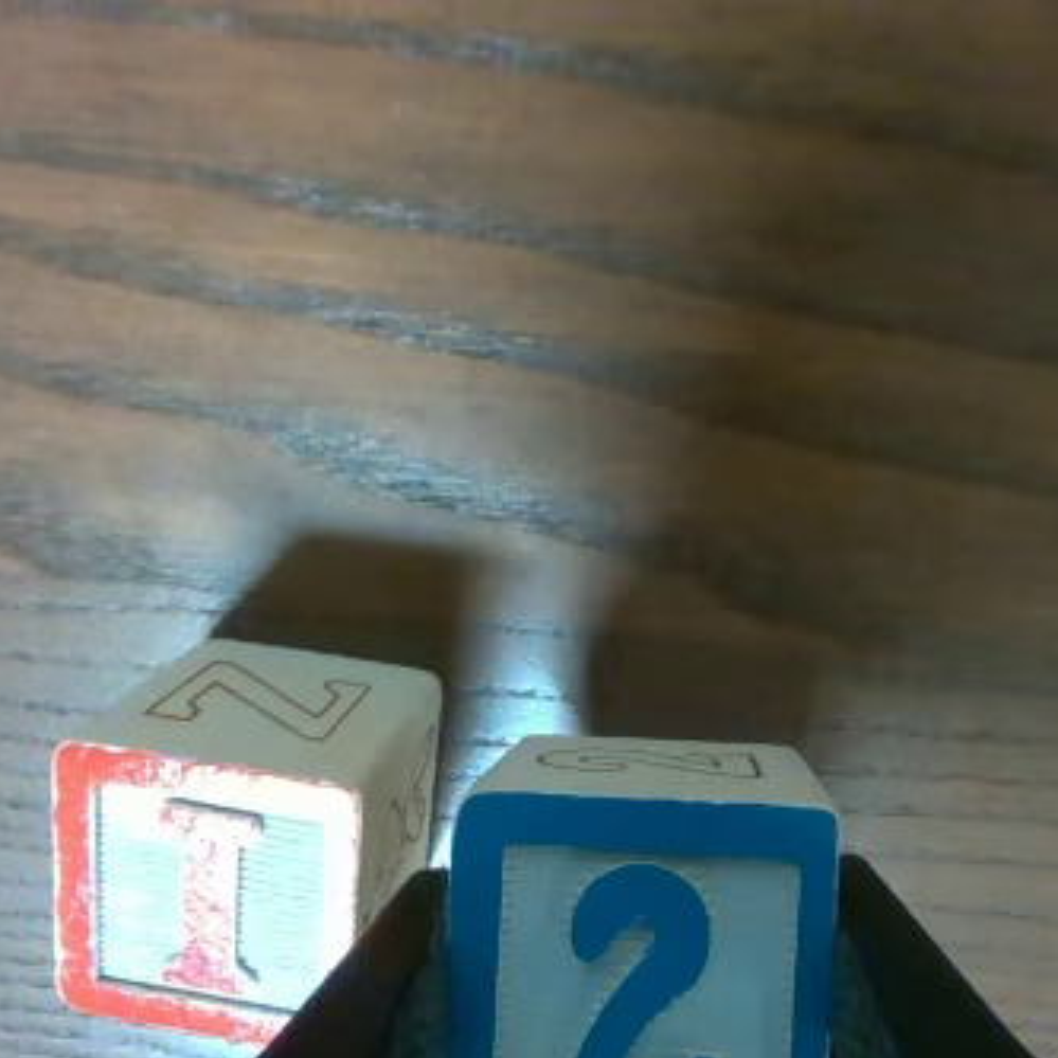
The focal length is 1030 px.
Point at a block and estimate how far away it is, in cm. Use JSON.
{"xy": [646, 853], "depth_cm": 7.8}
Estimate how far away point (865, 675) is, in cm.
11.8
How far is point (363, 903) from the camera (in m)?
0.100
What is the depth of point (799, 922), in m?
0.077
